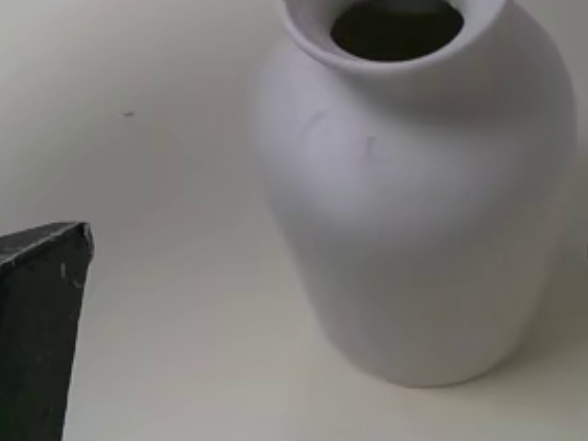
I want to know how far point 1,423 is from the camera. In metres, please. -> Approximately 0.071 metres
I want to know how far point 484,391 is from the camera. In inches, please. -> Approximately 10.1 inches
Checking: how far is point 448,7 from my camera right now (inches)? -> Approximately 7.0 inches
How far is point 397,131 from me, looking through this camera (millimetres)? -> Approximately 169 millimetres
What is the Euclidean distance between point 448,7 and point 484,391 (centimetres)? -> Approximately 12.8 centimetres
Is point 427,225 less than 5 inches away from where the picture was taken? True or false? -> False
